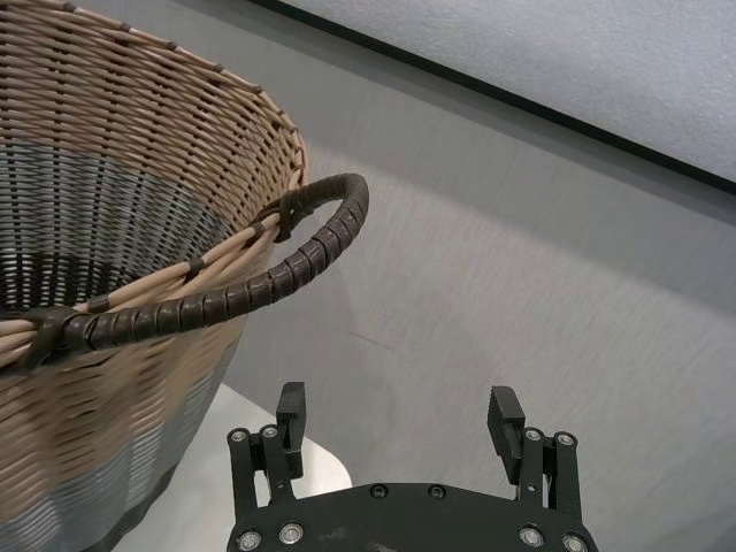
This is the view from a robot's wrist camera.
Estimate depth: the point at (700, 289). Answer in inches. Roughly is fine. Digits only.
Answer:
21
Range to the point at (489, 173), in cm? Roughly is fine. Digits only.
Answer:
52
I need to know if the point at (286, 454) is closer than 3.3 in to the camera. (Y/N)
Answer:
N.
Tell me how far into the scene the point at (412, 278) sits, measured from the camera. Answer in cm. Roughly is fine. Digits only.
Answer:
58
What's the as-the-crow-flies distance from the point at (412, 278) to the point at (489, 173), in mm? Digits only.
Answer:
160
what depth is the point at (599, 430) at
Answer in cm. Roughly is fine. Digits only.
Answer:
62
